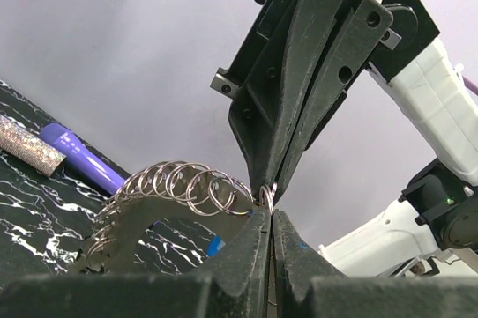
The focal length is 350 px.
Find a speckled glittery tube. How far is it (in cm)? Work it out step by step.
Location: (22, 144)
Opposite edges: (18, 158), (33, 136)
Size in the image = sqrt((33 - 18)**2 + (158 - 136)**2) = 27 px
Physical size ~ 3.7 cm
Depth = focal length * physical size / size in the image = 350 * 3.7 / 27 = 48.0 cm
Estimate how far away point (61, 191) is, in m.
0.52
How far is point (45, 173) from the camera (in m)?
0.51
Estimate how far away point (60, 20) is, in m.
0.61
